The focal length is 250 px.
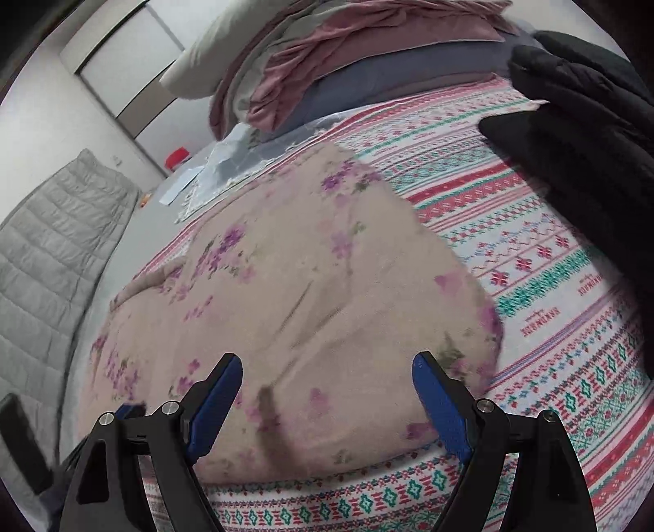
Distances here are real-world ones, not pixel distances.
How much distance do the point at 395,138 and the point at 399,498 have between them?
0.444m

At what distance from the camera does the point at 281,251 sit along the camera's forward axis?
0.625ft

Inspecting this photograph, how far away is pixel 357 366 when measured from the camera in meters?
0.125

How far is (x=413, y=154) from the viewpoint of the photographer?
30.5 cm

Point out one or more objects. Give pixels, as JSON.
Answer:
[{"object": "black jacket", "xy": [580, 134]}]

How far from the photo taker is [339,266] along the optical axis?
0.162m

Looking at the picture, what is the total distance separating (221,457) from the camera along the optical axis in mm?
124

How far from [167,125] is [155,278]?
6.751 feet

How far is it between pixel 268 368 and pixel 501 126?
376 mm

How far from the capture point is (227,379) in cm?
9.5

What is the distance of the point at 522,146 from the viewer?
0.190 m

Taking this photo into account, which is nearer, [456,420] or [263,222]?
[456,420]

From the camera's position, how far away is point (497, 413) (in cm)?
6.3

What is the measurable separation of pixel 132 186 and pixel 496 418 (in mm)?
1819

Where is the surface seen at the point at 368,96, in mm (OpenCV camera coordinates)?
(92, -428, 444)

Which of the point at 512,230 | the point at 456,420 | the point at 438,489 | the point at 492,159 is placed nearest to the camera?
the point at 456,420

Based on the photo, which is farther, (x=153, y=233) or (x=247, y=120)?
(x=153, y=233)

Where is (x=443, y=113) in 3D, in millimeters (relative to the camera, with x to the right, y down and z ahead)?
(211, -317, 346)
